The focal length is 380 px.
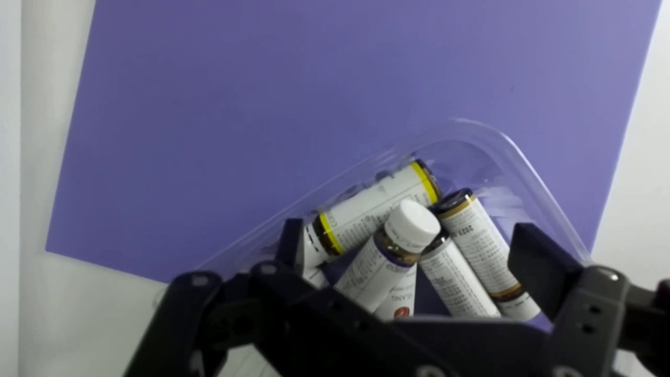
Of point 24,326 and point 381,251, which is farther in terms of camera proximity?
point 24,326

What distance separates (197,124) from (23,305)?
0.545 feet

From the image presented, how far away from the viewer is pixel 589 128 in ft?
0.761

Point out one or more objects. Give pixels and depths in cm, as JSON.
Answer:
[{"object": "box", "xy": [528, 167], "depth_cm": 23.2}, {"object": "white cap", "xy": [413, 225], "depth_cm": 17.1}]

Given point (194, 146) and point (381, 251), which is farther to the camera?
point (194, 146)

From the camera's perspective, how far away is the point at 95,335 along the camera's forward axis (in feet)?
0.825

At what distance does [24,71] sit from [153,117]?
0.088 meters

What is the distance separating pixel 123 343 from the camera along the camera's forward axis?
0.823ft

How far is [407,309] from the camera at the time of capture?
201mm

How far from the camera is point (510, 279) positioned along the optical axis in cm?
21.1

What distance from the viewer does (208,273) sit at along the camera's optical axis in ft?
0.367

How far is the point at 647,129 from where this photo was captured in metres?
0.231

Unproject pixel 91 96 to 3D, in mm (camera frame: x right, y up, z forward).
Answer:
(-155, 60, 243)

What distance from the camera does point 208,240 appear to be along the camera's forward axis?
0.803 feet

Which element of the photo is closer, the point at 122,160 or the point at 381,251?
the point at 381,251

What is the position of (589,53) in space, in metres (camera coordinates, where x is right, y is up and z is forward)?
(0.151, 0.082, 0.230)

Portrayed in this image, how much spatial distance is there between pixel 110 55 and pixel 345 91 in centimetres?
15.0

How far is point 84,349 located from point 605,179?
1.140ft
